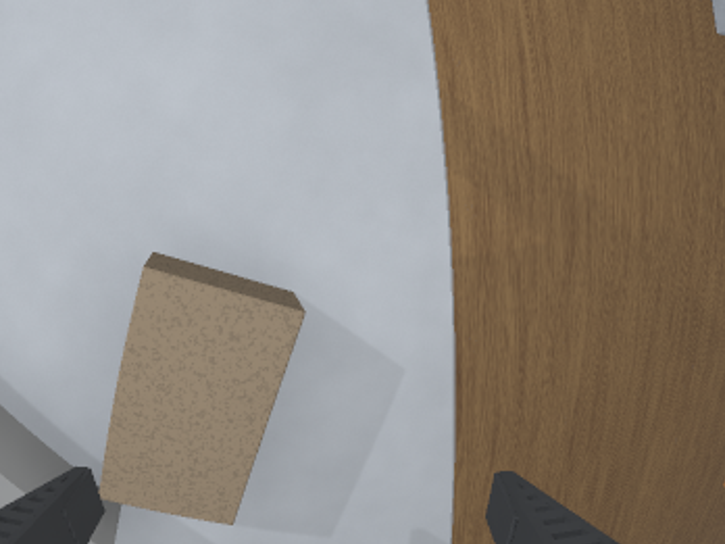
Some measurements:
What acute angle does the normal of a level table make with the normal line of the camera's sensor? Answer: 22°.
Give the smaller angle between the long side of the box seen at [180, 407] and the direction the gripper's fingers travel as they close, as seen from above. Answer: 69°.
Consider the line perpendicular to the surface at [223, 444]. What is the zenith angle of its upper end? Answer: 0°.
